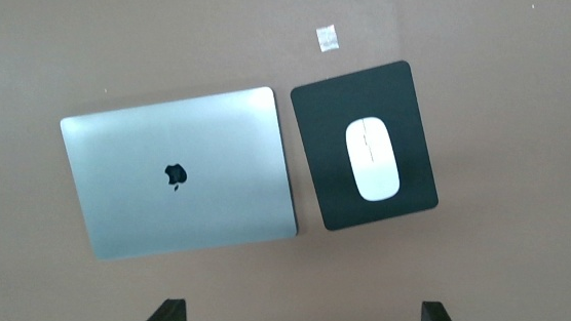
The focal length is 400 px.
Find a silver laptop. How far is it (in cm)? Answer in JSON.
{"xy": [186, 173], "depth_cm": 55.1}
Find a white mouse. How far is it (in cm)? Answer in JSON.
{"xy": [373, 163], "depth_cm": 54.5}
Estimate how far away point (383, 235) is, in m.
0.56
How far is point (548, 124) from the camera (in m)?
0.53
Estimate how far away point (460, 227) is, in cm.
55.7
